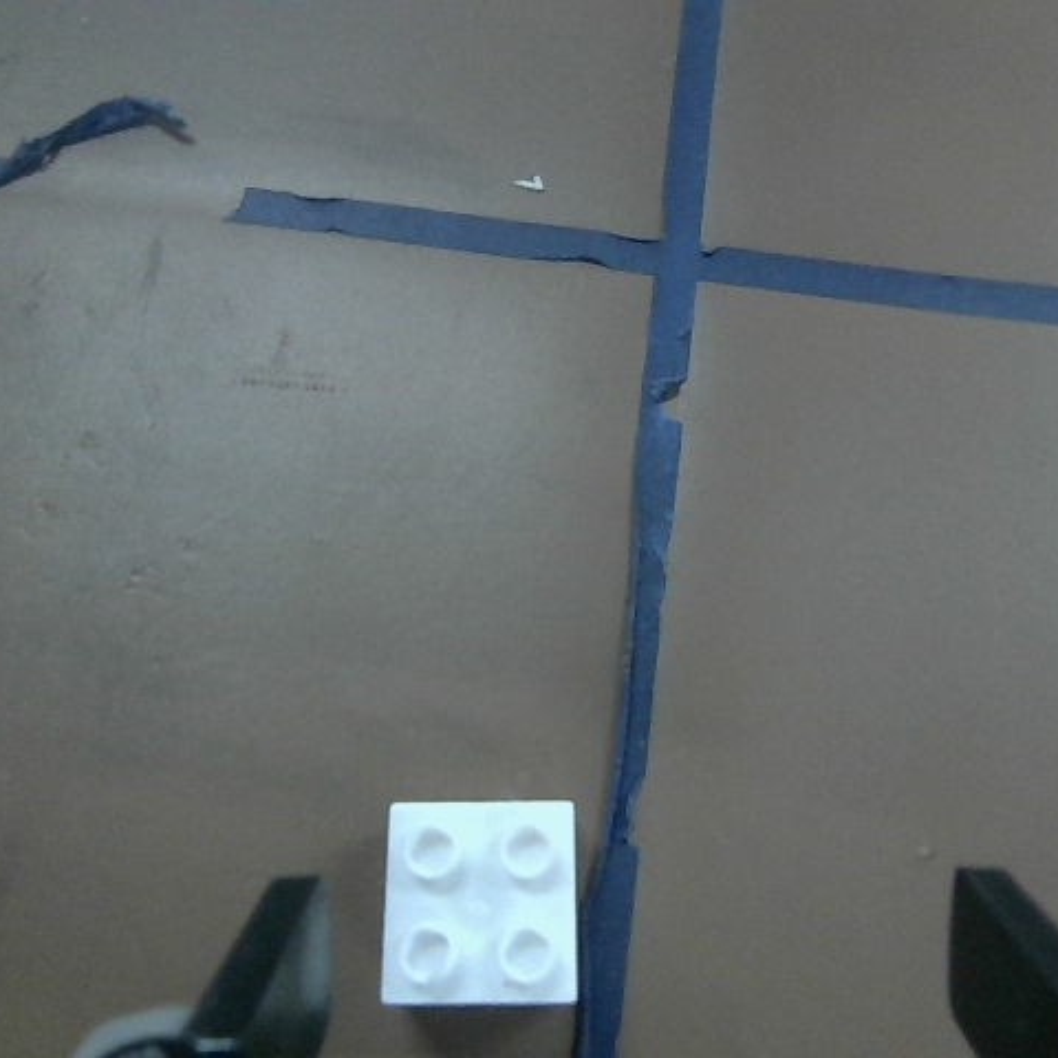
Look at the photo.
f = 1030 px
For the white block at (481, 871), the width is 3.1 cm.
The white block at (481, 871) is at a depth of 17.0 cm.
